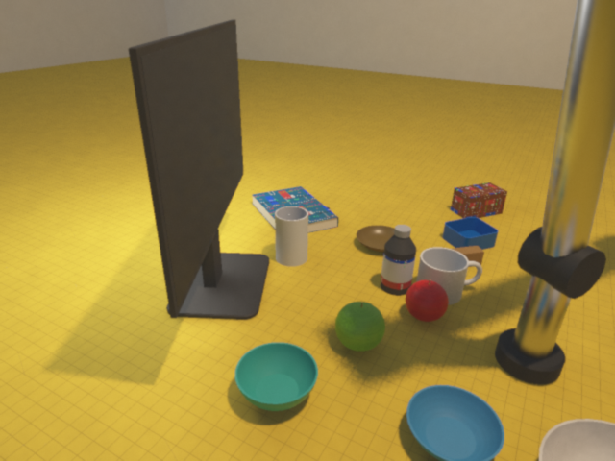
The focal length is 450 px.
<question>Figure out whether the bowl at (375, 236) or the monitor at (196, 169) is nearer the camera.
1: the monitor
2: the bowl</question>
<answer>1</answer>
<question>What's the distance from my viewpoint to the tray at (470, 230)?
1: 243.6 centimetres
2: 51.8 centimetres
3: 112.4 centimetres</question>
<answer>3</answer>
<question>The spot at pixel (159, 375): less than 39 centimetres from camera?
1: No
2: Yes</question>
<answer>1</answer>
